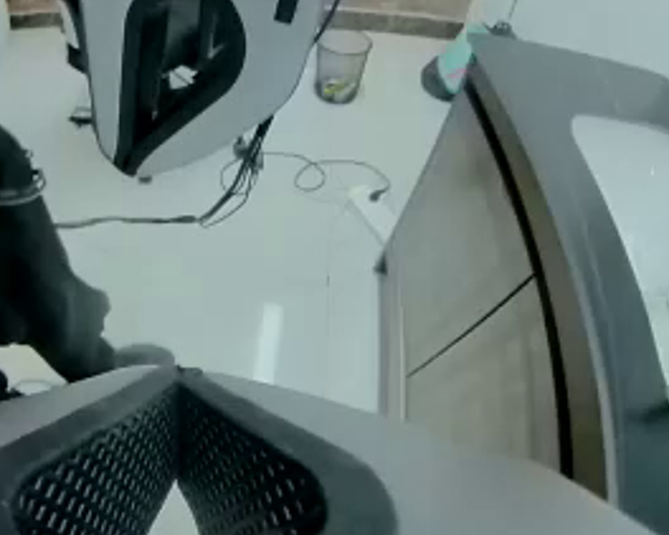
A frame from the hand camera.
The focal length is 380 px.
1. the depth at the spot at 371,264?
172.8 cm
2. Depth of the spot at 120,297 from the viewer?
144.5 cm
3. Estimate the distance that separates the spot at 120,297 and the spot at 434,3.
283.6 cm
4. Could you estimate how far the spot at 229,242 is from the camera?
166.7 cm
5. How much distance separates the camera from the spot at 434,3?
251.7 cm
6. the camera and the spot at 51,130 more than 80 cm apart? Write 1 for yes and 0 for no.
1
